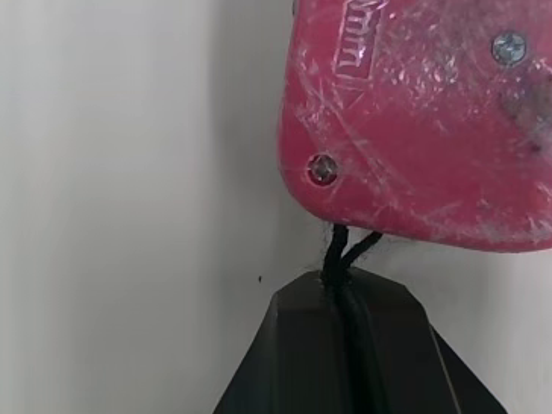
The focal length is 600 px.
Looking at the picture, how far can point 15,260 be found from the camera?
112 millimetres

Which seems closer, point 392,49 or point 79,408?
point 392,49

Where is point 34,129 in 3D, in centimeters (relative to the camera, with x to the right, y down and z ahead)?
(-4.5, -1.4, 11.0)

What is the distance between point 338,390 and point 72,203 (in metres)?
0.067

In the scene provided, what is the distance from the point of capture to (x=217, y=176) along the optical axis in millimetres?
106

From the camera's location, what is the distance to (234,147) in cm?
10.5

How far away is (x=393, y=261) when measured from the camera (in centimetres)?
10.2

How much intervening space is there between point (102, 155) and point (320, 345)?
58 mm

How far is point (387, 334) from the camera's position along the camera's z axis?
0.075m

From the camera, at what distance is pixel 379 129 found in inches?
3.06

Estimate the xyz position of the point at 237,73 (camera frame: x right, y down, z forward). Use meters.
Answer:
(-0.007, -0.023, 0.104)

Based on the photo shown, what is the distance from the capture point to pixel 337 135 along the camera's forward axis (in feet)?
0.258

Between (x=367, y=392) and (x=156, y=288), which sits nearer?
(x=367, y=392)

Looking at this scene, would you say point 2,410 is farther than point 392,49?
Yes

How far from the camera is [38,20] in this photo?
10.9 centimetres

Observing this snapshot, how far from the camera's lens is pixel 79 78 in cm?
10.8

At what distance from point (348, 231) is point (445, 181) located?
2.5 cm

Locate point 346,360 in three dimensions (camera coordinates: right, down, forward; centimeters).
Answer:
(0.9, 1.9, 7.3)

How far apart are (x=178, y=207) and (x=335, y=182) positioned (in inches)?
1.51

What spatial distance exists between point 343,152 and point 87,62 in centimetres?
5.5

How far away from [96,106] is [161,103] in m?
0.012
